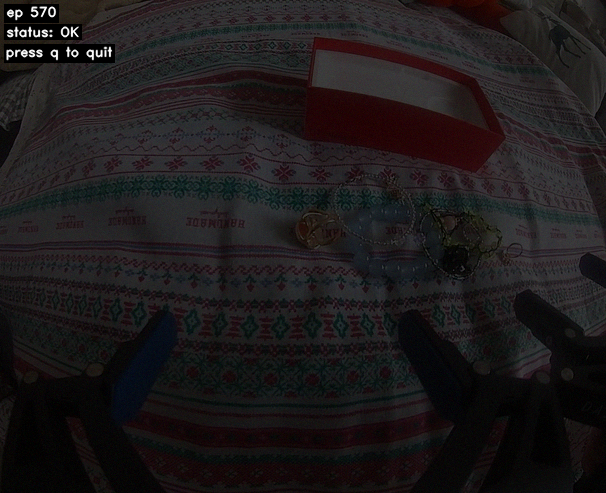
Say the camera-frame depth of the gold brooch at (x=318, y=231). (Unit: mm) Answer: 181 mm
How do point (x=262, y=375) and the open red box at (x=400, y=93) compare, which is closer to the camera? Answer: point (x=262, y=375)
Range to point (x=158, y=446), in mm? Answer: 104 mm
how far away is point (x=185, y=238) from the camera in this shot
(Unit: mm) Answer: 165 mm
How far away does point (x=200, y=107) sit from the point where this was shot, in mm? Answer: 205 mm
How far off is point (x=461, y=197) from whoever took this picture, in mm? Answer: 200 mm
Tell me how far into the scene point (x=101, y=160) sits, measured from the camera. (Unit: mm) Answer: 168 mm
